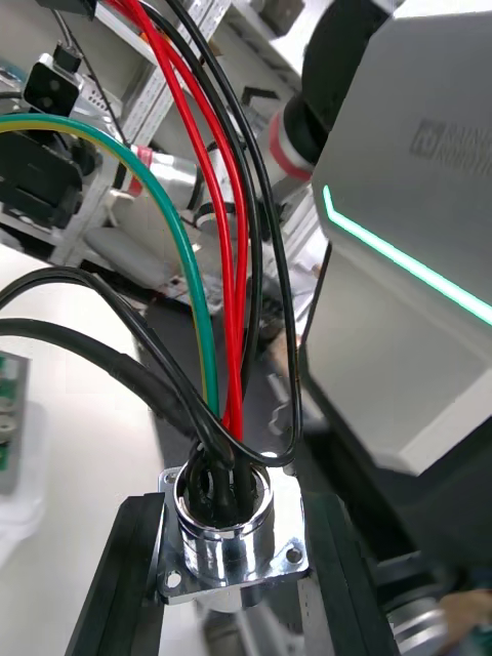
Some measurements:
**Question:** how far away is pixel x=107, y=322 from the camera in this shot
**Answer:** ~91.0 centimeters

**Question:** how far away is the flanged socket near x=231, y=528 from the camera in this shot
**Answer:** ~9.4 centimeters

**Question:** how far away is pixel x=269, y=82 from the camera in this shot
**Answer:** ~288.4 centimeters

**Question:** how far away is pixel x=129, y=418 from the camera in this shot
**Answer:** ~69.2 centimeters

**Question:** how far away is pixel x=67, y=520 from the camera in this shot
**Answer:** ~46.7 centimeters

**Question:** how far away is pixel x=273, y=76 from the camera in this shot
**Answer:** ~287.1 centimeters

